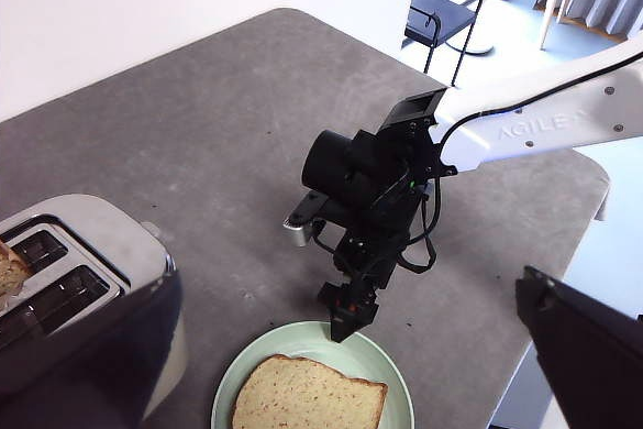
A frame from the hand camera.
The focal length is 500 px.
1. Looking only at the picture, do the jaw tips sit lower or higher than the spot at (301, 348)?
higher
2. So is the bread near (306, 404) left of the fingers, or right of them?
left
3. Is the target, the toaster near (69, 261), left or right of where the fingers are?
left
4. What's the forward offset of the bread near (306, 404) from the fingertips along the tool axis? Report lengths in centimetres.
29.8
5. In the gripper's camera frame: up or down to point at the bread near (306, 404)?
down
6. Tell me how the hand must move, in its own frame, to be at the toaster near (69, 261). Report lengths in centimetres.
23.0 to the left, 13.0 down, 25.5 forward
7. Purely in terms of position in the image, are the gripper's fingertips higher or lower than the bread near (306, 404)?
higher
